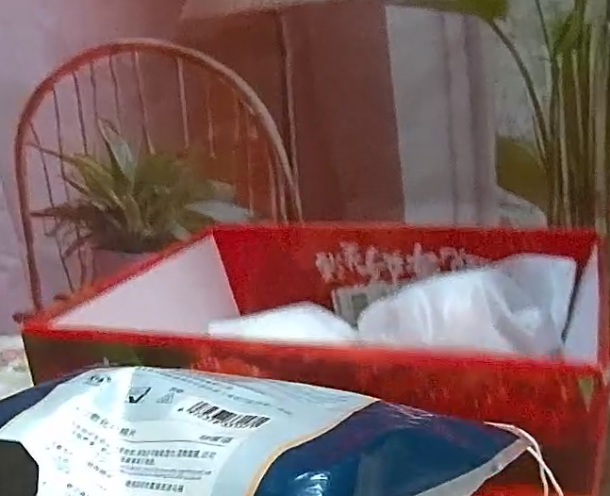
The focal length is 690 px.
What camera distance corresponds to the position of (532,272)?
46.0 centimetres

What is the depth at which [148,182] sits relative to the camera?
79.6 centimetres

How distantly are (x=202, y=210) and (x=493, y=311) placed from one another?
18.30 inches

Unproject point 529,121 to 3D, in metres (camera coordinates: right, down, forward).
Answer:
(0.202, -0.119, 0.609)

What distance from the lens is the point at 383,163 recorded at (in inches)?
26.75

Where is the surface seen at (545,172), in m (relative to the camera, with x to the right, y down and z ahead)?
(0.217, -0.074, 0.614)

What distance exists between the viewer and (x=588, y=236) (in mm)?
453

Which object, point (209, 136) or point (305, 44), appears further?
point (209, 136)

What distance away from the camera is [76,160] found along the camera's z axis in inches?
32.82

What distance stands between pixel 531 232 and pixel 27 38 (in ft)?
2.15

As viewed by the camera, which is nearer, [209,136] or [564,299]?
[564,299]

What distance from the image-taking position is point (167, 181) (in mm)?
787

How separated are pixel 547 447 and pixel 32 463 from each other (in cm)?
20.3

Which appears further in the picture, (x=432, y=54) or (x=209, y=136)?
(x=209, y=136)

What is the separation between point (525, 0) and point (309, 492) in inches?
22.08

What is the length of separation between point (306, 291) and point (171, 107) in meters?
0.32

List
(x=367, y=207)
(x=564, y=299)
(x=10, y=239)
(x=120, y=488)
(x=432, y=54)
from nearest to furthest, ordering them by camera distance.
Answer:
(x=120, y=488) → (x=564, y=299) → (x=432, y=54) → (x=367, y=207) → (x=10, y=239)

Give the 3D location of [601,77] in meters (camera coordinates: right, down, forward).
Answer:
(0.258, -0.156, 0.567)

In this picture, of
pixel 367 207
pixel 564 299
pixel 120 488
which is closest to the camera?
pixel 120 488

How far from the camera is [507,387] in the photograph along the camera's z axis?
0.27 metres

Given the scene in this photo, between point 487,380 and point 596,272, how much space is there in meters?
0.15

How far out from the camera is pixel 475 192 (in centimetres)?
65.0

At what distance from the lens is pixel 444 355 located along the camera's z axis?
27.6 centimetres
